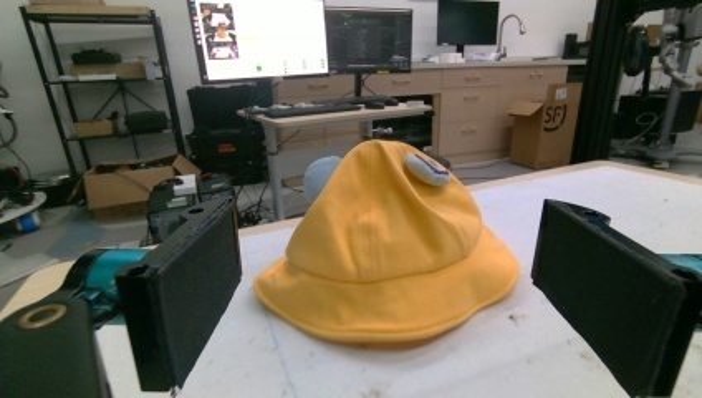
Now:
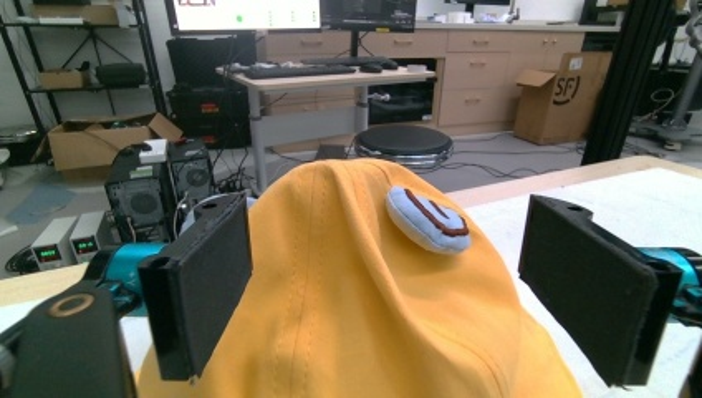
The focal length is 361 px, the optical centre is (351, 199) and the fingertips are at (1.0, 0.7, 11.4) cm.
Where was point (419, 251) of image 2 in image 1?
[423, 184]
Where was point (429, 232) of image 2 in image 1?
[427, 171]
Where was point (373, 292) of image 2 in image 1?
[402, 196]
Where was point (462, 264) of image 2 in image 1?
[447, 193]
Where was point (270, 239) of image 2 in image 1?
[351, 178]
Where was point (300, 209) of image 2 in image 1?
[364, 163]
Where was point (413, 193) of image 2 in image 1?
[418, 155]
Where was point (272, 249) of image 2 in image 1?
[352, 182]
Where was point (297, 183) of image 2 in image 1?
[362, 150]
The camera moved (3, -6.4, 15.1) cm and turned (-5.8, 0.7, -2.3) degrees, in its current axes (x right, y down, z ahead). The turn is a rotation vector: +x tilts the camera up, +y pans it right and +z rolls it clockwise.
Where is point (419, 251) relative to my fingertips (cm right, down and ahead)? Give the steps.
Match in image 1: (423, 184)
Lens distortion: small
Corrected for the turn = (423, 184) rotated by (5.8, -0.7, 2.3) degrees = (420, 150)
Disparity in y = 150 - 251 = -101 px
Pixels from centre = 150 - 199 = -49 px
Depth = (focal length · move down - pixels from centre · move ahead) / disparity = (361 · (-6.4) - (-49) · 15.1) / (-101) = (-2310.4 - (-739.9)) / (-101) = -1570.5 / (-101) = 15.5 cm
Right of the camera = (x - centre x) · depth / focal length = (419 - 351) · 15.5 / 361 = 2.9 cm
Down from the camera = (y - centre y) · depth / focal length = (251 - 199) · 15.5 / 361 = 2.2 cm
Offset = (right, down, depth) - fingertips = (2.9, 2.2, 15.5) - (1.0, 0.7, 11.4) = (1.9, 1.5, 4.1) cm
Between the fingers? no
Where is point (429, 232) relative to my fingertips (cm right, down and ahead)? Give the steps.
Match in image 1: (427, 171)
Lens distortion: small
Corrected for the turn = (427, 171) rotated by (5.8, -0.7, 2.3) degrees = (425, 137)
Disparity in y = 137 - 232 = -95 px
Pixels from centre = 137 - 199 = -62 px
Depth = (focal length · move down - pixels from centre · move ahead) / disparity = (361 · (-6.4) - (-62) · 15.1) / (-95) = (-2310.4 - (-936.2)) / (-95) = -1374.2 / (-95) = 14.5 cm
Right of the camera = (x - centre x) · depth / focal length = (429 - 351) · 14.5 / 361 = 3.1 cm
Down from the camera = (y - centre y) · depth / focal length = (232 - 199) · 14.5 / 361 = 1.3 cm
Offset = (right, down, depth) - fingertips = (3.1, 1.3, 14.5) - (1.0, 0.7, 11.4) = (2.1, 0.6, 3.1) cm
Between the fingers? no
